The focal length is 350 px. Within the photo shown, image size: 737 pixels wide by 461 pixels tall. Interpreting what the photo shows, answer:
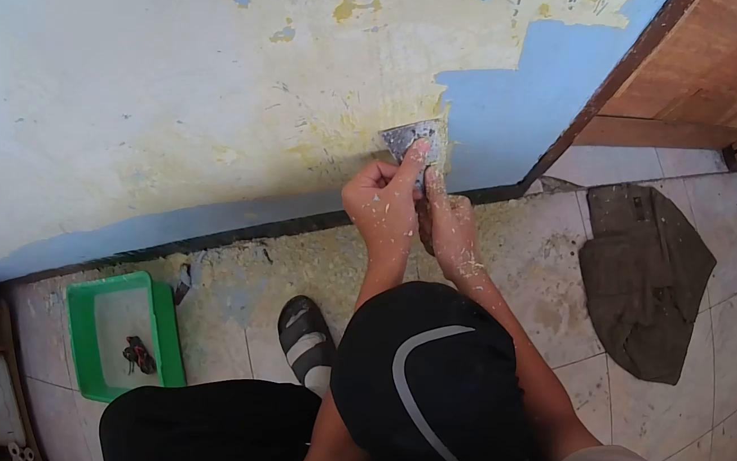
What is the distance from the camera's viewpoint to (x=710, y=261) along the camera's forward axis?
0.615m

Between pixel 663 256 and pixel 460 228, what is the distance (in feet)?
2.220

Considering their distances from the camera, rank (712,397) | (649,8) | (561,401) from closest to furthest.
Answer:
(649,8) < (561,401) < (712,397)

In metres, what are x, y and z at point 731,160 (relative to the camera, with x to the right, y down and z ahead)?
(1.194, -0.241, 0.654)

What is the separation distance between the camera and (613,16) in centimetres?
18.8

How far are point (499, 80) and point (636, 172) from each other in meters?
0.690

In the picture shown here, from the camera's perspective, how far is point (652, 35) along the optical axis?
203mm

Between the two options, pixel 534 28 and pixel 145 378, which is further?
pixel 145 378

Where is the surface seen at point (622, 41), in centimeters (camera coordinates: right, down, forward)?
(22.4, -17.7, 21.8)

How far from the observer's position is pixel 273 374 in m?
0.705

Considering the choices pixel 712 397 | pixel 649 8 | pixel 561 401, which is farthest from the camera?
pixel 712 397

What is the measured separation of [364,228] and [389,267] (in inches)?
1.98

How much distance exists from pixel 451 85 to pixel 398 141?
0.312ft

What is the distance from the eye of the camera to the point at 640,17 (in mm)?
181

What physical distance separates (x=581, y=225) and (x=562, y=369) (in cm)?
33.8

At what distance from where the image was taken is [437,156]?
377mm

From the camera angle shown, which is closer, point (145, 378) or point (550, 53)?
point (550, 53)

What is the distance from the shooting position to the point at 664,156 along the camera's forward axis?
68.2 centimetres

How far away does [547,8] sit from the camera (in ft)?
0.629

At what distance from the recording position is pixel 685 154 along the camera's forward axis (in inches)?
26.40

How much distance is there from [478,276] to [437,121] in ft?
0.592

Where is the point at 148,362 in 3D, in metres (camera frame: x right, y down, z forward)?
(-0.580, 0.327, 0.711)
